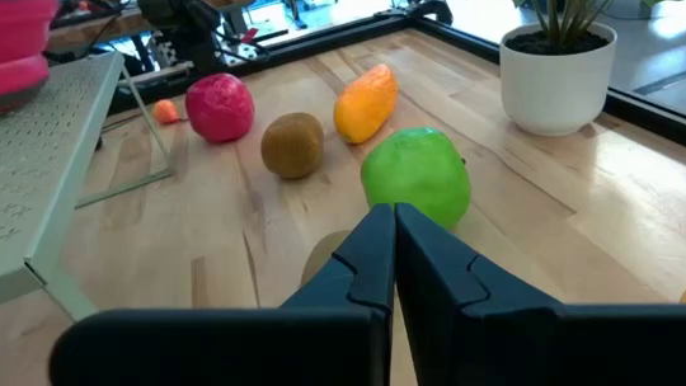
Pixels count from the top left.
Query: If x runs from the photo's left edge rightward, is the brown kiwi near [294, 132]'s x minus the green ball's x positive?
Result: no
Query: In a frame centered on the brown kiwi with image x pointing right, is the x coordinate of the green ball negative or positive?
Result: positive
